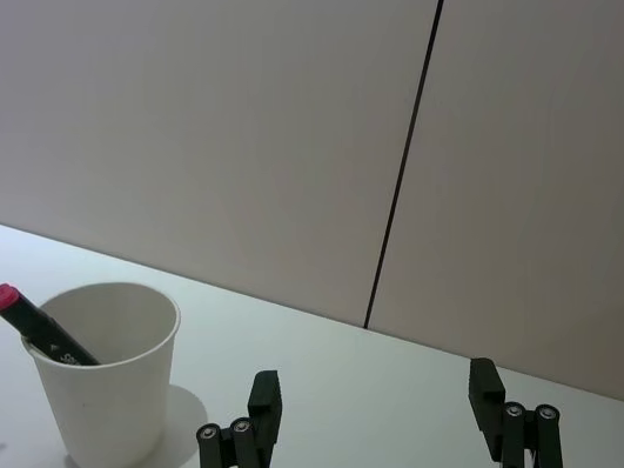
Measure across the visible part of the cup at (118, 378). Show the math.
Actual size ≈ 7.8 cm
Edge pixels: (37, 366), (167, 386)
Size in the image = √((167 - 37)² + (386 - 366)²) = 132 px
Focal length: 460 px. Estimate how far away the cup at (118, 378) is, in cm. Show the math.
Distance = focal length · actual size / size in the image = 460 · 7.8 / 132 = 27.2 cm
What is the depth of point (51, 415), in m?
0.36
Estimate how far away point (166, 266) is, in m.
0.55
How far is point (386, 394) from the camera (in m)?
0.45
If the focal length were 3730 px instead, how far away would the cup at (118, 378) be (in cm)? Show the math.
Distance = focal length · actual size / size in the image = 3730 · 7.8 / 132 = 220.4 cm
